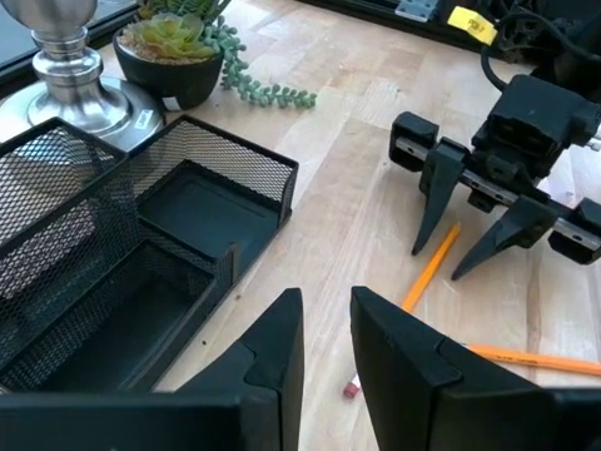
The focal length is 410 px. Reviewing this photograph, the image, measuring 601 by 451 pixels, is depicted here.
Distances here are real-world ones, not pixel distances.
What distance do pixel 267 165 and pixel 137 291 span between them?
0.12 m

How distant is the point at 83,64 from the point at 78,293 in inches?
6.59

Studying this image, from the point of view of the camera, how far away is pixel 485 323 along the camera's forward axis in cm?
28.1

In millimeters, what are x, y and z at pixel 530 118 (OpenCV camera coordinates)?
(156, -73, 281)

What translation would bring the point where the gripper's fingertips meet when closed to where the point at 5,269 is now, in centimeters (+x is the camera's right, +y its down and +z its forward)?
(-13.2, -0.1, 5.7)

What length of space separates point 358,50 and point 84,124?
0.39m

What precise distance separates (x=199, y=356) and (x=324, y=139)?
0.25 meters

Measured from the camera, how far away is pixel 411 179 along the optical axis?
0.38m

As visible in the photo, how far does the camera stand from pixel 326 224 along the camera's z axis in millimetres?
323

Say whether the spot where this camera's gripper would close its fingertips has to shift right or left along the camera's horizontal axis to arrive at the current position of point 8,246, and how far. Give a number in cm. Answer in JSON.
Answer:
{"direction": "left", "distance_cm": 12.5}

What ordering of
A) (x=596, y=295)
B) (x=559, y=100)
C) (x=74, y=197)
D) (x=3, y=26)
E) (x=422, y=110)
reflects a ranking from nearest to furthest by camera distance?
(x=74, y=197), (x=559, y=100), (x=596, y=295), (x=422, y=110), (x=3, y=26)

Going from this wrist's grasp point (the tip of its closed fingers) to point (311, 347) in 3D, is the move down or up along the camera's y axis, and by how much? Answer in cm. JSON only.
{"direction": "down", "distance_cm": 5.5}

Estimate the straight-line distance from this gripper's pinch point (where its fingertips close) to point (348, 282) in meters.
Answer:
0.18

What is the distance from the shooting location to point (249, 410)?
0.125 ft

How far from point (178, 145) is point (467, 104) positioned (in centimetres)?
35.5

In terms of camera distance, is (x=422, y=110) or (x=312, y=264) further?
(x=422, y=110)

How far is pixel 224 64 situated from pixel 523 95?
27.5 centimetres

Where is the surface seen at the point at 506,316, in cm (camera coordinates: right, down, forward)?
(14.5, 6.4, 28.8)

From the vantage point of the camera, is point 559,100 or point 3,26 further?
point 3,26

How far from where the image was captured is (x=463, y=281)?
30.5 centimetres

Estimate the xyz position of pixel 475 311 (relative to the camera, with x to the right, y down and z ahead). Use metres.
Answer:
(0.122, 0.060, 0.288)

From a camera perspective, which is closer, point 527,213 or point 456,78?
point 527,213

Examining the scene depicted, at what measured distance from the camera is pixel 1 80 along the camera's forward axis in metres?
0.37

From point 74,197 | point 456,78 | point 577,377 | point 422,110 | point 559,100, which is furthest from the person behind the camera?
point 456,78

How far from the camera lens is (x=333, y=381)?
237mm

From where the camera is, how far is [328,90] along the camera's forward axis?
0.47 metres

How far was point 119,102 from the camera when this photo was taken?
1.056 feet
